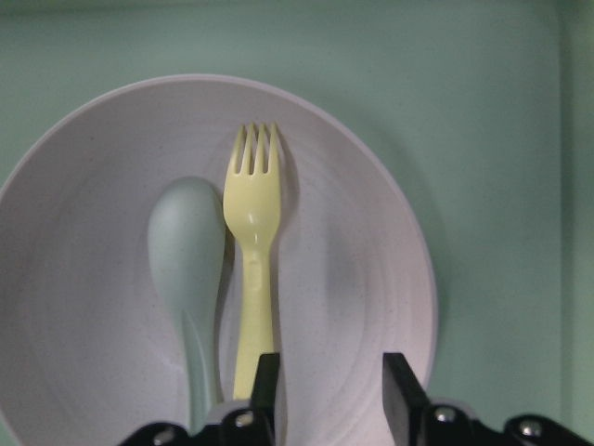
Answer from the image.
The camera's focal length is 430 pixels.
I'd like the distance from the camera to the spot at pixel [136, 222]. In millimetres, please.
=> 203 millimeters
Report the point-to-point distance between the spot at pixel [465, 347] and the spot at pixel [316, 193]. In millimetres, please.
=> 99 millimeters
What's the camera's distance to the spot at pixel [492, 289] (millimetres)?
=> 199 millimeters
